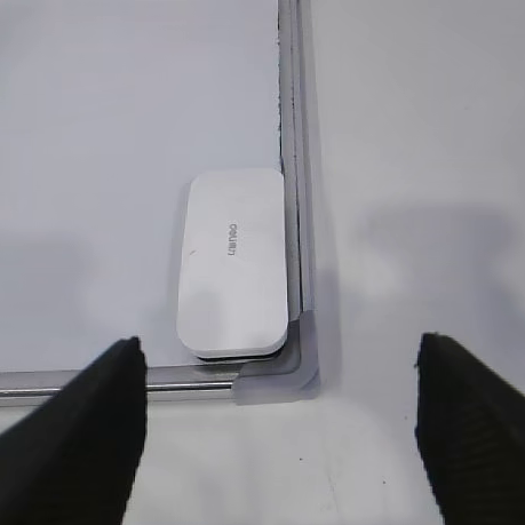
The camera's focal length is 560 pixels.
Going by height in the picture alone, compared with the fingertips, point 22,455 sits lower.
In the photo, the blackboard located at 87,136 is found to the left of the gripper.
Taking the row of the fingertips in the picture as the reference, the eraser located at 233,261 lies above it.
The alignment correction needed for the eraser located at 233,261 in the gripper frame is 2.2 centimeters to the left and 6.3 centimeters down.
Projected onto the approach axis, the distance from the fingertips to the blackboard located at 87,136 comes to 34.7 centimeters.
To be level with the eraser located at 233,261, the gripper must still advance 19.1 centimeters.
